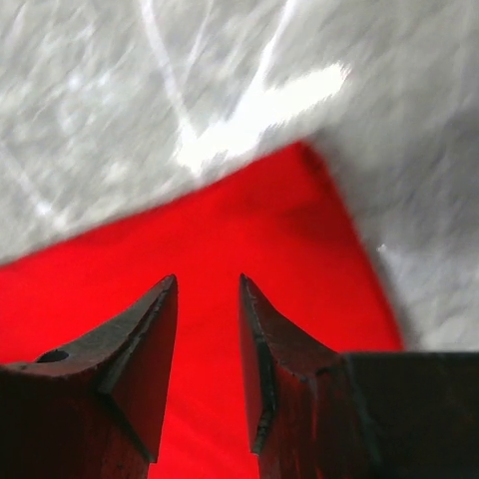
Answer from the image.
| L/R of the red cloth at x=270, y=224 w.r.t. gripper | right |
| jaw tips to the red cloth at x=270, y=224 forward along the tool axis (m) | 0.032 |
